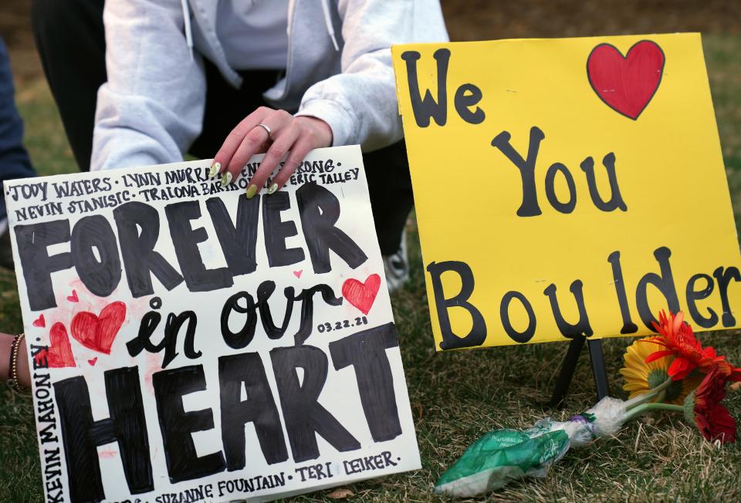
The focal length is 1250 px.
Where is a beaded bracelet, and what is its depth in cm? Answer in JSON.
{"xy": [14, 362], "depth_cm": 140.0}
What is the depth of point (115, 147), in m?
1.59
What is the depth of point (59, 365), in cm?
133.8
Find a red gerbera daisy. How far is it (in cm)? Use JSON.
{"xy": [686, 349], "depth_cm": 140.2}
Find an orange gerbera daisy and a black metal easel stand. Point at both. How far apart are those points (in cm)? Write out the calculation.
Orange gerbera daisy: pixel (653, 373), depth ≈ 144.9 cm
Black metal easel stand: pixel (573, 366), depth ≈ 149.0 cm
Difference in the image plane ≈ 8.6 cm
Depth difference = 149.0 - 144.9 = 4.1 cm
Distance = √(difference in the image plane² + depth difference²) = √(8.6² + 4.1²) = 9.5 cm
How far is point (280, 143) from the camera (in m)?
1.39
